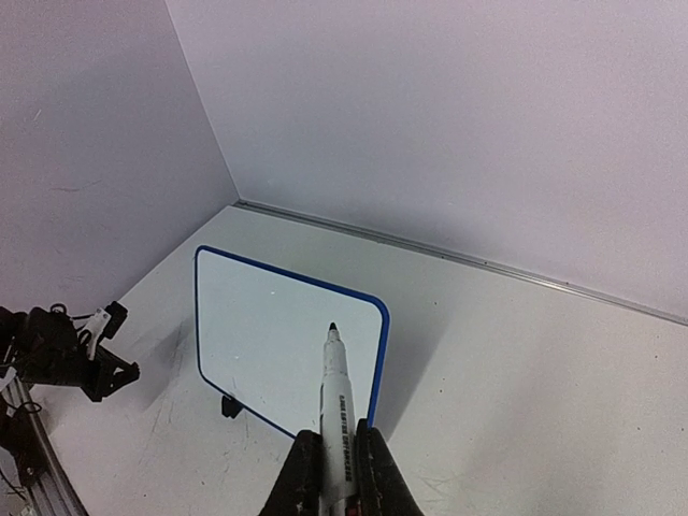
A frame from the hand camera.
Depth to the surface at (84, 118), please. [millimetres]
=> I'd say 615 millimetres.
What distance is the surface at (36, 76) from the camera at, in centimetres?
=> Estimated at 49.9 centimetres.
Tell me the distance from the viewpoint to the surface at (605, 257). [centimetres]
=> About 47.2 centimetres.
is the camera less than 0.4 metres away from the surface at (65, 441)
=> No
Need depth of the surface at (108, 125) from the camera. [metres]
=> It's roughly 0.665 metres from the lens.
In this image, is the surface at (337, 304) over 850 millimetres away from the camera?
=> No
